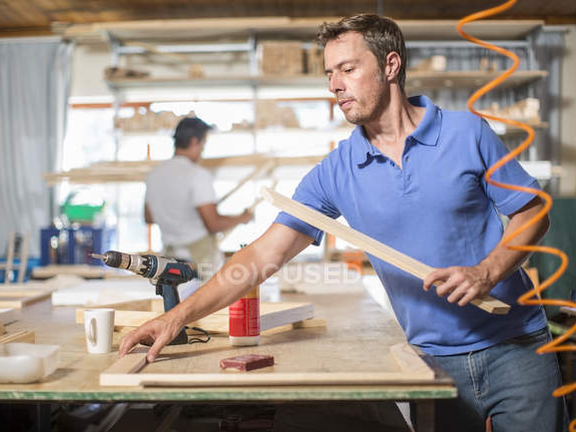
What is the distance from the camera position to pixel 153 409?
5.32ft

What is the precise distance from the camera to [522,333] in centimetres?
147

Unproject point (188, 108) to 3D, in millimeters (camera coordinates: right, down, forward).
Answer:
(-1010, -1091, 5865)

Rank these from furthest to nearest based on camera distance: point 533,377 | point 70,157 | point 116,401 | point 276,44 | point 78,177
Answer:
point 70,157
point 276,44
point 78,177
point 533,377
point 116,401

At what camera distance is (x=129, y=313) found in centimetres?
168

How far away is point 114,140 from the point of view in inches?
210

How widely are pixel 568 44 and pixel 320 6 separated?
2.56 metres

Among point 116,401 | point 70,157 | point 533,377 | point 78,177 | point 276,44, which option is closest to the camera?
point 116,401

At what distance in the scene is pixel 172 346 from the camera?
1.50 metres

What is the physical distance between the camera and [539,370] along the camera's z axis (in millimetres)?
1449

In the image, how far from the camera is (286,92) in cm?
588

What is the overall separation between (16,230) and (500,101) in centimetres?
511

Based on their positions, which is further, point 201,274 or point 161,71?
point 161,71

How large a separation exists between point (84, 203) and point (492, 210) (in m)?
4.89

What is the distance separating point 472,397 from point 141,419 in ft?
2.85

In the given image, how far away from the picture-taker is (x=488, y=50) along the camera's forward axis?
5615 millimetres

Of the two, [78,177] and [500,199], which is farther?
[78,177]

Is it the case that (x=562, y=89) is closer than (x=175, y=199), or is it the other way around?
(x=175, y=199)

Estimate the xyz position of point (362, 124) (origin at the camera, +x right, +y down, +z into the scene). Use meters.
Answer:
(0.21, -0.25, 1.60)

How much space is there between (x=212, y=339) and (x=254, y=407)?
22 centimetres

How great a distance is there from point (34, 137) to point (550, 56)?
17.5ft

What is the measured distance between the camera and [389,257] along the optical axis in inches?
50.5

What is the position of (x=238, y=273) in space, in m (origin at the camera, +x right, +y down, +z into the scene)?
(-0.13, 0.15, 1.53)
